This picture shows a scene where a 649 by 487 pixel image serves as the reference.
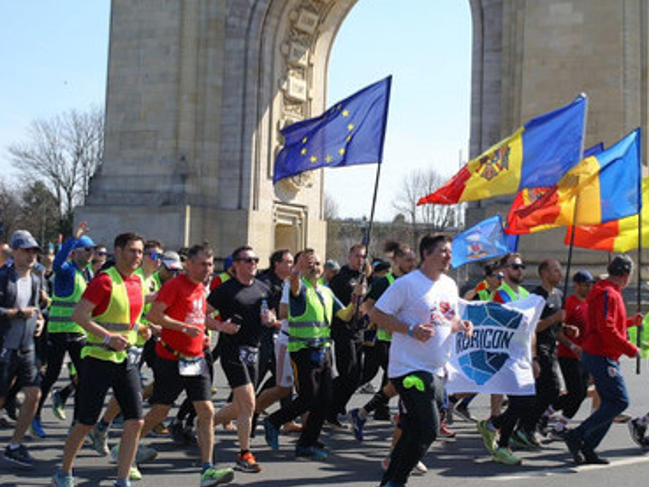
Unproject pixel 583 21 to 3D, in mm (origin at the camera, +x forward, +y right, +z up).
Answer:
(24113, 6342, 5437)

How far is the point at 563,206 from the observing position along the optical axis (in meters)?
12.7

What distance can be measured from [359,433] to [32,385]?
3.41m

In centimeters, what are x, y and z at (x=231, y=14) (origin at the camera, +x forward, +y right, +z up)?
(2933, -279, 684)

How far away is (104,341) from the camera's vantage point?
6.99m

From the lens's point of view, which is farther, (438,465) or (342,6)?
(342,6)

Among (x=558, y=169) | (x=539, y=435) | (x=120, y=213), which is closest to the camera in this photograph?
(x=539, y=435)

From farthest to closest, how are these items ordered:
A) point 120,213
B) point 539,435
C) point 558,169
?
point 120,213 → point 558,169 → point 539,435

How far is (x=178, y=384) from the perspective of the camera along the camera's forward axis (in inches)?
296

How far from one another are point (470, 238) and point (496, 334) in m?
4.64

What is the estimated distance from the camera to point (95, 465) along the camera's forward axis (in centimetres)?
848

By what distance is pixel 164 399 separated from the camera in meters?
7.60

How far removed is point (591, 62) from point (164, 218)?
40.9 feet

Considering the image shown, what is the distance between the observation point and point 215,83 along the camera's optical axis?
96.1 ft

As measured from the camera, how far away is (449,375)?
9084 mm

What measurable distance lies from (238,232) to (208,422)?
21459 millimetres

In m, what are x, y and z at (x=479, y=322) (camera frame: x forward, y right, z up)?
(9.16, 1.44, -0.73)

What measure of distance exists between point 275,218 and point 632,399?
706 inches

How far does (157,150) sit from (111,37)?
3926mm

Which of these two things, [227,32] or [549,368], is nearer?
[549,368]

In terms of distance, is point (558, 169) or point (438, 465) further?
point (558, 169)

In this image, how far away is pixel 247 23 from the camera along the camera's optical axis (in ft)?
95.6

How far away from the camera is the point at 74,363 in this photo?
32.6 ft
